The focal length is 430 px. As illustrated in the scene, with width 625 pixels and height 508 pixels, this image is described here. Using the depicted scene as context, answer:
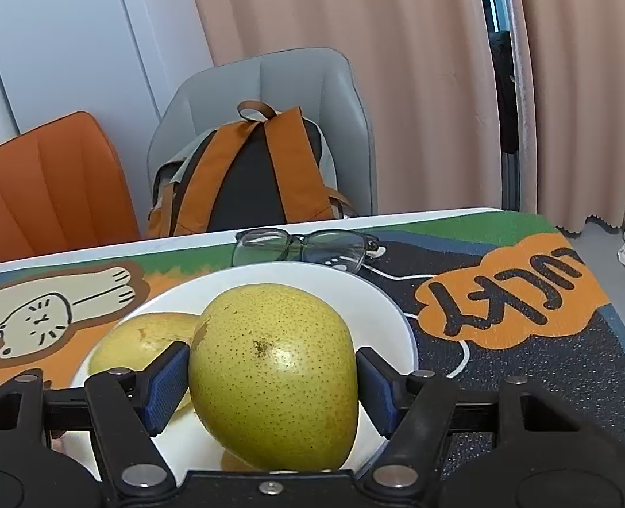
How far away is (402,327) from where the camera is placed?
8.93 inches

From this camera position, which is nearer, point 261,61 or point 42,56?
point 261,61

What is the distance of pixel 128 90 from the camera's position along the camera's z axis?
97.6cm

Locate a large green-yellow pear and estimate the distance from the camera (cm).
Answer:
(276, 376), 11.3 cm

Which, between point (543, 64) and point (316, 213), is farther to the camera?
point (543, 64)

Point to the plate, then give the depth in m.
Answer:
(374,295), 0.257 m

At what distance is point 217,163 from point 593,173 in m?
1.44

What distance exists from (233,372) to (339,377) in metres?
0.03

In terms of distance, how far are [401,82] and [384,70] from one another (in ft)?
0.24

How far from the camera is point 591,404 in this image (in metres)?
0.19

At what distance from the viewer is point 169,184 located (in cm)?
79.0

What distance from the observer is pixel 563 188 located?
143.8 centimetres

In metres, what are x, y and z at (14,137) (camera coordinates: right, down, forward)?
(-0.907, -0.360, 1.047)

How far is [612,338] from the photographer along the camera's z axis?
226 mm

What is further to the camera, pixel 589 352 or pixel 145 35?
pixel 145 35

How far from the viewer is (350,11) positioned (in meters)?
1.24

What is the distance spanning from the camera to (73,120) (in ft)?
3.16

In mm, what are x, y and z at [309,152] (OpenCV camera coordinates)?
(-3, -158, 657)

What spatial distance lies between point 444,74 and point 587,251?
0.88 metres
